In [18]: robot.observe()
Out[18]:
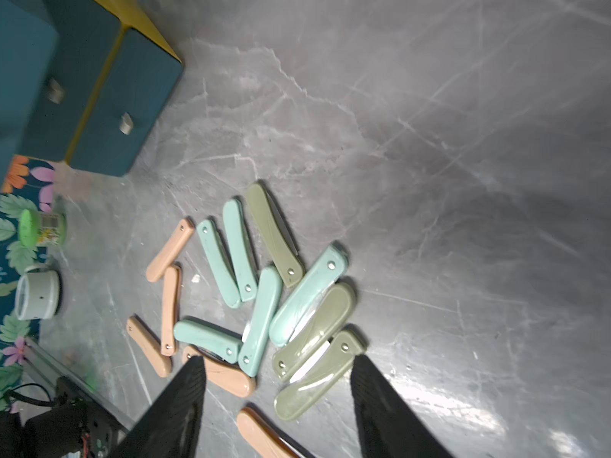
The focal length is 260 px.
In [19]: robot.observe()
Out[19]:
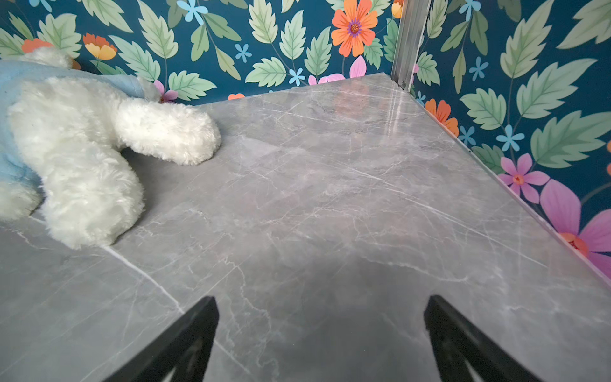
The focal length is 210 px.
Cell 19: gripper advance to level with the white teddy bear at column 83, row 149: 13.1 cm
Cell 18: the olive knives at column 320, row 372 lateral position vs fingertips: Right by 4.0 cm
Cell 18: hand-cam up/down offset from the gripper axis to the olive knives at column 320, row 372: Down by 10.9 cm
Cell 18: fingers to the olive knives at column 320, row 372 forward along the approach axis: 7.6 cm
